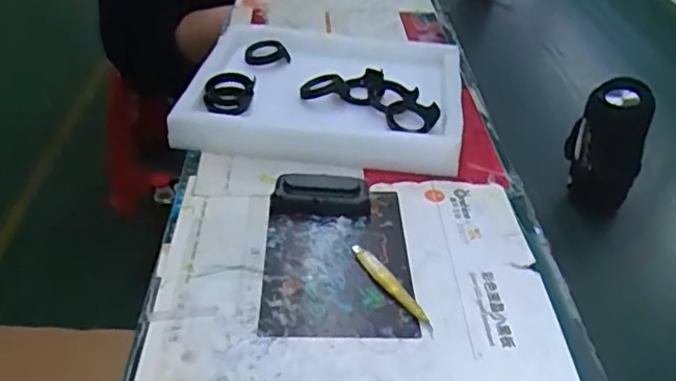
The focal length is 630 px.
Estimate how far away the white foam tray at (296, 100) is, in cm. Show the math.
Edges: (178, 100), (463, 129)
True span ≈ 39.6 cm
Span in pixels = √((463 - 178)² + (129 - 100)²) = 286 px
Depth = focal length × true span / span in pixels = 630 × 39.6 / 286 = 87.2 cm
